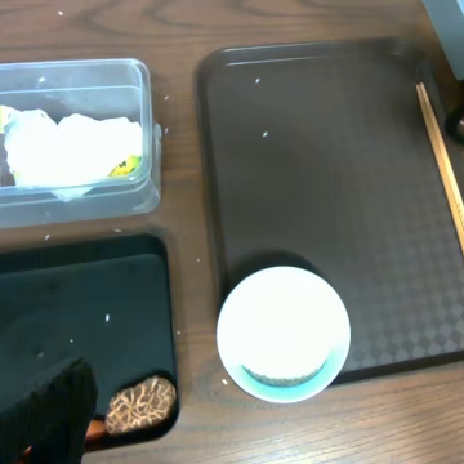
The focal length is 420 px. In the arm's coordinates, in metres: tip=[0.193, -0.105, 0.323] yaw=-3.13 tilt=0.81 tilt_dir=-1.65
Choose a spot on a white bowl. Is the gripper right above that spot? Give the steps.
White bowl: at (285, 300)
Going straight down, the gripper lands at: (259, 383)
Gap right in the image ~ 0.022 m
Gap up in the image ~ 0.077 m
Image right, in the arm's axes = (cos(yaw), sin(yaw)) = (cos(-3.13), sin(-3.13)) = (-1.000, -0.012)
Image up, in the arm's axes = (-sin(yaw), cos(yaw)) = (0.012, -1.000)
Move = gap right * image right + gap up * image up = 0.022 * (-1.000, -0.012) + 0.077 * (0.012, -1.000) = (-0.021, -0.077) m
New position = tip + move = (0.193, -0.105) + (-0.021, -0.077) = (0.172, -0.182) m
Length of the move = sqrt((-0.021)**2 + (-0.077)**2) = 0.080 m
Lined up (within 0.02 m)? 0.080 >= 0.02, so no
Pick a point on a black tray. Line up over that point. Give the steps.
Black tray: at (328, 204)
Going straight down, the gripper lands at: (259, 383)
Gap right in the image ~ 0.069 m
Gap up in the image ~ 0.191 m
Image right, in the arm's axes = (cos(yaw), sin(yaw)) = (cos(-3.13), sin(-3.13)) = (-1.000, -0.012)
Image up, in the arm's axes = (-sin(yaw), cos(yaw)) = (0.012, -1.000)
Move = gap right * image right + gap up * image up = 0.069 * (-1.000, -0.012) + 0.191 * (0.012, -1.000) = (-0.067, -0.192) m
New position = tip + move = (0.193, -0.105) + (-0.067, -0.192) = (0.126, -0.297) m
Length of the move = sqrt((-0.067)**2 + (-0.192)**2) = 0.203 m
Lined up already (within 0.02 m)? 0.203 >= 0.02, so no
